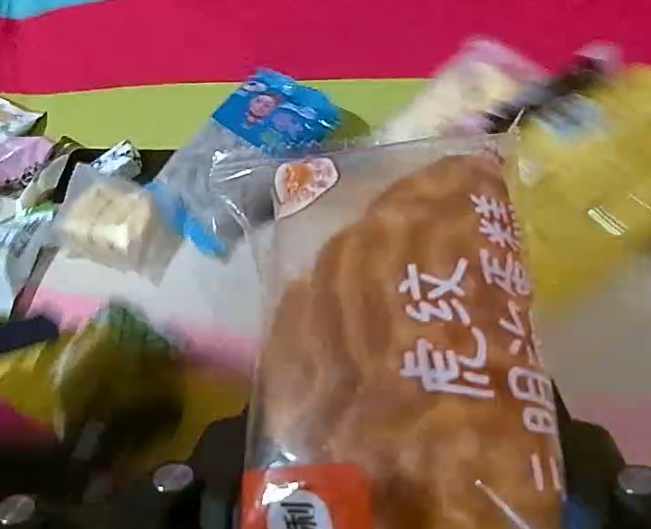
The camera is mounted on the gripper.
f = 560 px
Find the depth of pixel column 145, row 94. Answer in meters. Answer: 0.334 meters
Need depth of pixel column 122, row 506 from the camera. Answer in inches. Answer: 3.1 inches
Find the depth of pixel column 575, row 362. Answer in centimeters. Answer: 16.8 centimeters
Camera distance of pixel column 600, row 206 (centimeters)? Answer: 16.9 centimeters
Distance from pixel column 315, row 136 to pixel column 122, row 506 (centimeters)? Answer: 20.7 centimeters
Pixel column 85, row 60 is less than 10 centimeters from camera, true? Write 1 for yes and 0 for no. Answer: 0
